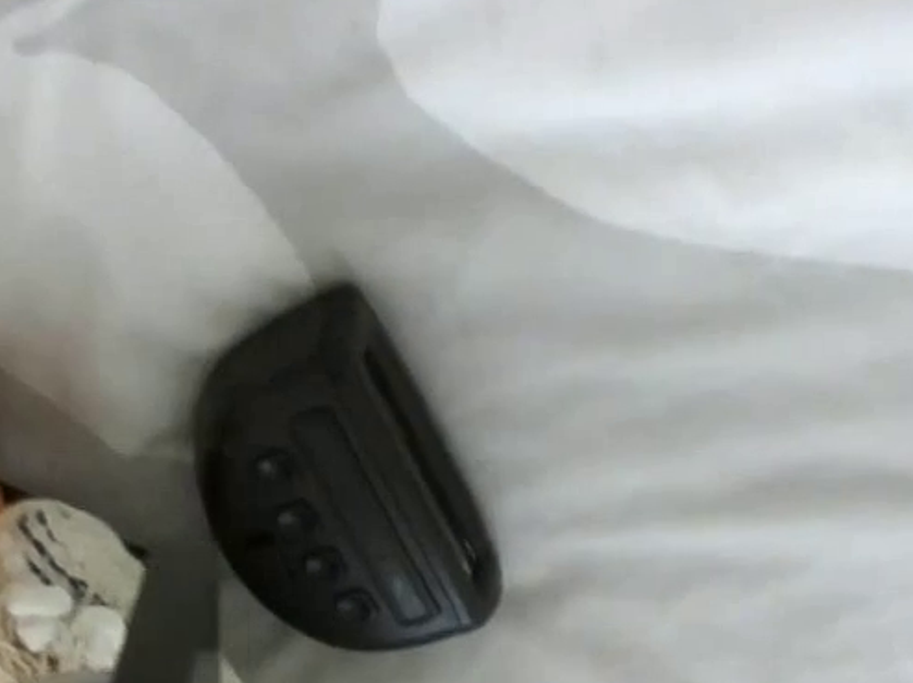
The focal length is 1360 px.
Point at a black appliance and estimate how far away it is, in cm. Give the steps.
Position in the image: (346, 486)
Opposite edges: (251, 332), (409, 647)
Size in pixels = √((409 − 251)² + (647 − 332)²) = 352 px
Actual size ≈ 9.5 cm
Distance from the camera = focal length × actual size ÷ size in pixels = 1360 × 9.5 ÷ 352 = 36.7 cm
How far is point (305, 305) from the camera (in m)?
0.358
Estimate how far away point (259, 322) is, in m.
0.365
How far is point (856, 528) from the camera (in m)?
0.394
